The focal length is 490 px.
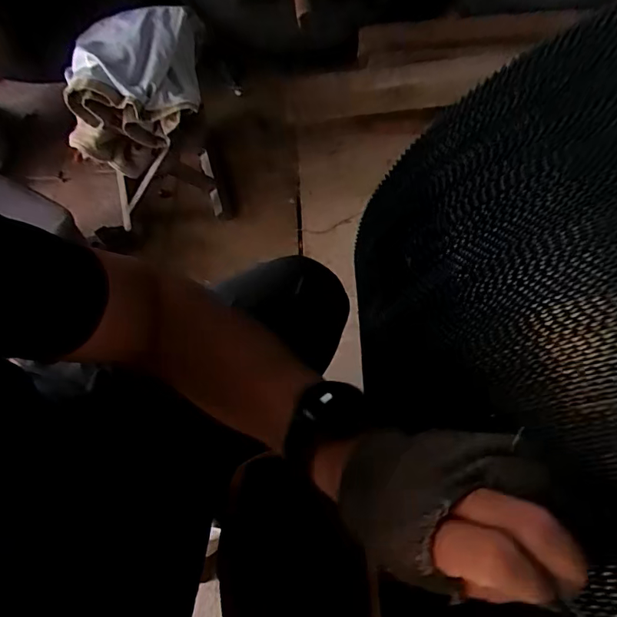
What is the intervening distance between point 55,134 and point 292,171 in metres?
0.614

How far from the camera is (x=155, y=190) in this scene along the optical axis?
117.5 cm

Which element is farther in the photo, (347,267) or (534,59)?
(347,267)

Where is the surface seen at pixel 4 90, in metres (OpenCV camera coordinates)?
(-0.793, -0.570, 1.269)

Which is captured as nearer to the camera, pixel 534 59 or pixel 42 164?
pixel 534 59

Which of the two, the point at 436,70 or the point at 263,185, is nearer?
the point at 436,70

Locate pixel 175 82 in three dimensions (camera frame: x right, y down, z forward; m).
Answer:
(-0.229, -0.388, 0.838)

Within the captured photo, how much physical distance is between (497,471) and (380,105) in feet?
3.388

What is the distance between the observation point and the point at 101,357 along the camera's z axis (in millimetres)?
358

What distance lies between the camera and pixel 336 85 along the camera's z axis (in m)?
1.080

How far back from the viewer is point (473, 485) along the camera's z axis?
231 millimetres

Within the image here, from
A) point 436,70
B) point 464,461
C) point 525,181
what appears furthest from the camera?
point 436,70

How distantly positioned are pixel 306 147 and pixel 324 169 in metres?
0.074

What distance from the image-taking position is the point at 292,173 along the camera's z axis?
46.18 inches

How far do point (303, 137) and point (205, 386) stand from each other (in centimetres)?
97.0

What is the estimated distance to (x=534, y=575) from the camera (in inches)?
8.12

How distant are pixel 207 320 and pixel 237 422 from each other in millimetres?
83

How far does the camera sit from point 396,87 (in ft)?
3.485

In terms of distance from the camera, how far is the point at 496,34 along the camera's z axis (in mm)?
1102

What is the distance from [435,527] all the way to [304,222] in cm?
95.5

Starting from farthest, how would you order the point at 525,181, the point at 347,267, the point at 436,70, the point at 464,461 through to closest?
the point at 347,267 → the point at 436,70 → the point at 525,181 → the point at 464,461

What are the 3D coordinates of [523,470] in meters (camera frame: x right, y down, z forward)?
(0.101, 0.076, 0.229)

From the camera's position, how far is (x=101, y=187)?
47.67 inches
